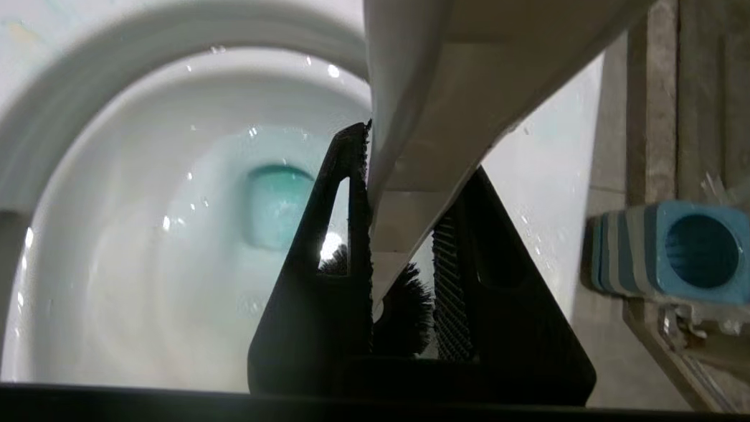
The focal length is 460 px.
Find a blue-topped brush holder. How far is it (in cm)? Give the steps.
Position in the image: (687, 252)
Edges: (669, 295), (676, 201)
Size in pixels = √((676 - 669)² + (295 - 201)²) = 94 px
Real size ≈ 9.9 cm
Depth = focal length · real size / size in pixels = 460 · 9.9 / 94 = 48.4 cm
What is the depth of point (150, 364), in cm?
34.3
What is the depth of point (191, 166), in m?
0.377
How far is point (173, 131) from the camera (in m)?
0.350
